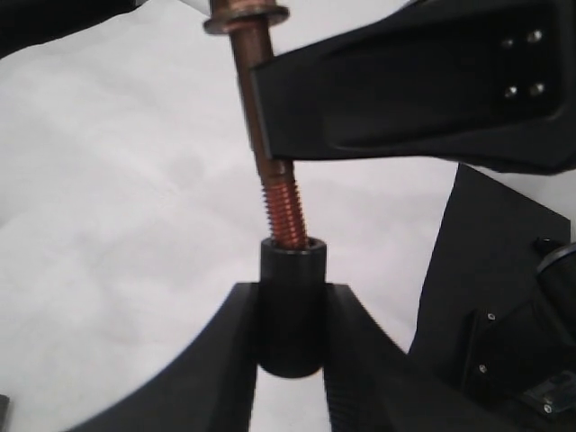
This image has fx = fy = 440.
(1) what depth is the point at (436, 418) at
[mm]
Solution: Roughly 61 mm from the viewpoint.
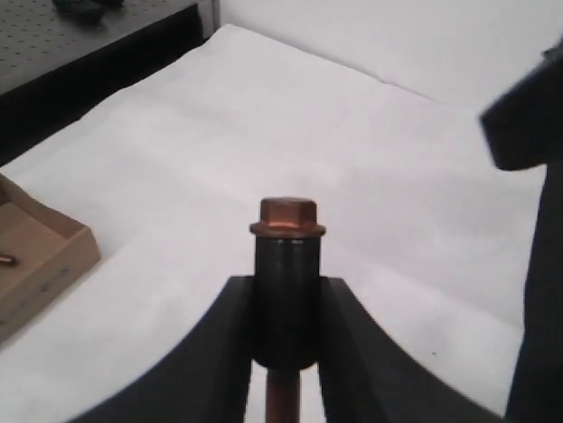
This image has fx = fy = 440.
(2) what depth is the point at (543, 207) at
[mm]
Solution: Roughly 570 mm from the viewpoint.
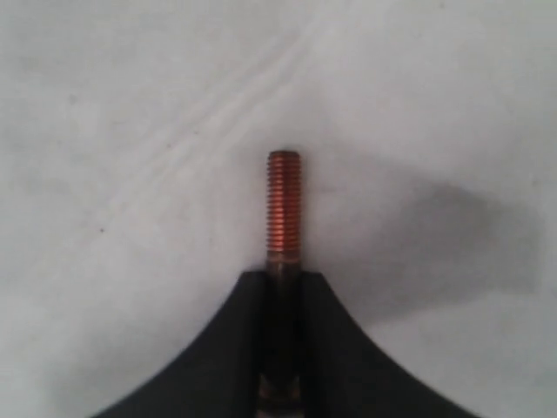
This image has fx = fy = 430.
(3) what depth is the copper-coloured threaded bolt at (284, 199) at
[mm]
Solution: Roughly 108 mm from the viewpoint.
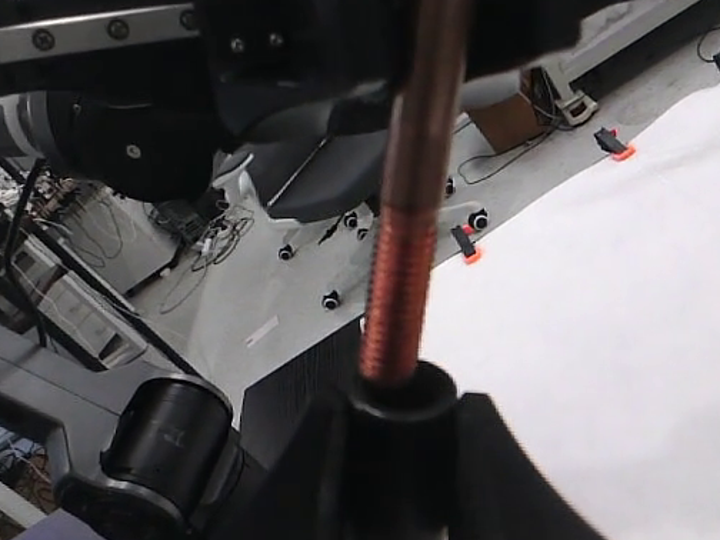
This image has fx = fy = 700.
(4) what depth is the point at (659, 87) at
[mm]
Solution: Roughly 2266 mm from the viewpoint.
